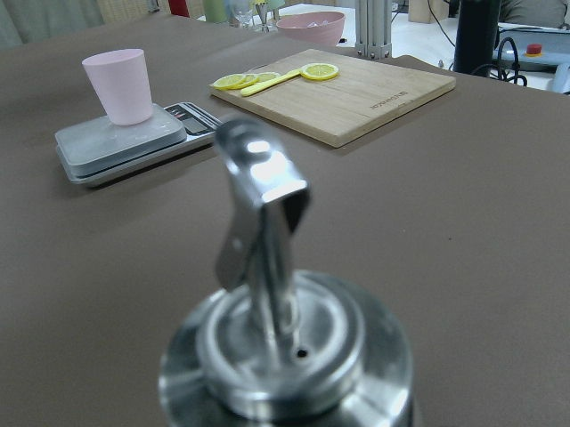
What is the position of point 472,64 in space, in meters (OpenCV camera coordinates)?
(0.361, -0.286, 0.796)

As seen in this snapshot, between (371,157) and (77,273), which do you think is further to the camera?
(371,157)

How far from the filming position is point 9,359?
0.992ft

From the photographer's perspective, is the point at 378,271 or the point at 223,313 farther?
the point at 378,271

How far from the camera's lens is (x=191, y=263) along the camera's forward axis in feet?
1.20

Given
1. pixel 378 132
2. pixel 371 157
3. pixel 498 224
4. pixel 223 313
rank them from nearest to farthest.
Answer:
1. pixel 223 313
2. pixel 498 224
3. pixel 371 157
4. pixel 378 132

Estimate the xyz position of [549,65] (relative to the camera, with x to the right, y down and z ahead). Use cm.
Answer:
(54.7, -30.5, 85.0)

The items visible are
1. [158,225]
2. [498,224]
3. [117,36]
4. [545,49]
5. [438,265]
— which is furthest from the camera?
[117,36]

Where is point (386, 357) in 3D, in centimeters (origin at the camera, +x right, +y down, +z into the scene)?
(3.9, 5.7, 16.1)

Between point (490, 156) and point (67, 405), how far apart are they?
1.458 ft

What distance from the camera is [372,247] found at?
352mm

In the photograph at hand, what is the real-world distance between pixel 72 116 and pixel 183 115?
10.34 inches

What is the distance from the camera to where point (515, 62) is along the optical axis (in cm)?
70.6

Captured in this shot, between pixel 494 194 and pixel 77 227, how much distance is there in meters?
0.42

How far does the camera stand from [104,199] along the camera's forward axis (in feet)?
1.56

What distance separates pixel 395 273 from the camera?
0.32m

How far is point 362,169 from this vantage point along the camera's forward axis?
0.46 m

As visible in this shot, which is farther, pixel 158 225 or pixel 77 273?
pixel 158 225

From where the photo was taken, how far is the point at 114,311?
12.95 inches

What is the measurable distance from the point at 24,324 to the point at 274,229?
11.74 inches

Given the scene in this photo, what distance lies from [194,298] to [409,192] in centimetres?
22.9

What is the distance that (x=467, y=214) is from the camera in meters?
0.37

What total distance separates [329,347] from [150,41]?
1220 millimetres
